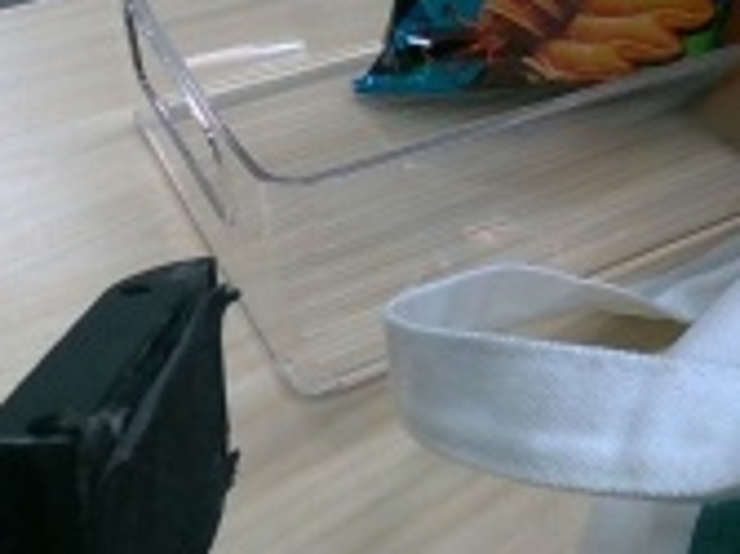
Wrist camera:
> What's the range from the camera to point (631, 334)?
283 millimeters
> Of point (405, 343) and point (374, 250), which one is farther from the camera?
Point (374, 250)
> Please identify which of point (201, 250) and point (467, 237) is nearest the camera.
Point (467, 237)
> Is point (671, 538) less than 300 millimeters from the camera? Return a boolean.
True
